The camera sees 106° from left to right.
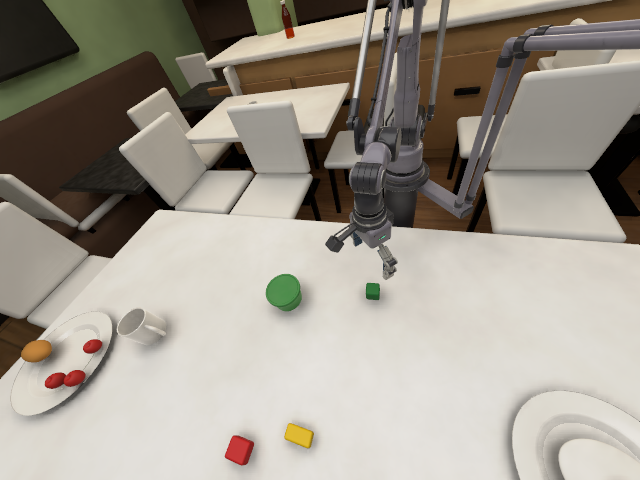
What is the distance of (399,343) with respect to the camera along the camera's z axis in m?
0.611

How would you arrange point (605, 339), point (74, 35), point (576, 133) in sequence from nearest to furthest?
point (605, 339), point (576, 133), point (74, 35)

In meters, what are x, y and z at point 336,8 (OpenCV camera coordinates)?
(0.183, -2.563, 2.667)

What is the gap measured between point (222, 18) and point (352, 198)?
3.010 metres

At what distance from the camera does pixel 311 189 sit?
1.662 meters

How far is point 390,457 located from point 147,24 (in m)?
4.379

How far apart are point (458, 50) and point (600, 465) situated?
204.6cm

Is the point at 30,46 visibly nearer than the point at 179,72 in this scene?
Yes

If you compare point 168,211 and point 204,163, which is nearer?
point 168,211

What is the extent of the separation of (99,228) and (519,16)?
10.319ft

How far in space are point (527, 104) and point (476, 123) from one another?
0.620m

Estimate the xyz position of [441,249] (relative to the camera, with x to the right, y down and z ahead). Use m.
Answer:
(0.381, 0.030, 0.756)

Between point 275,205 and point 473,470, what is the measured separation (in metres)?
1.311

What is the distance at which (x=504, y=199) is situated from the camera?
3.739ft

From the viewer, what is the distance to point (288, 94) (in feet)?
6.067

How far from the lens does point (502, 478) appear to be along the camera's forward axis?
17.20 inches

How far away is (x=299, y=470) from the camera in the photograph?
19.62 inches

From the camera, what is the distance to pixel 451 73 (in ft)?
5.432

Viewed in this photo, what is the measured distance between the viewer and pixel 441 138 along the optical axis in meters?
2.010

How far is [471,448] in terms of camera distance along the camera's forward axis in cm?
46.9

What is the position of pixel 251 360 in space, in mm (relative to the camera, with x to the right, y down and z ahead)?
(-187, 329, 658)

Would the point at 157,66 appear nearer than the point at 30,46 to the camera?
No

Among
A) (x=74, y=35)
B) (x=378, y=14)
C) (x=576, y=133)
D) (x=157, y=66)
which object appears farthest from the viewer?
(x=157, y=66)
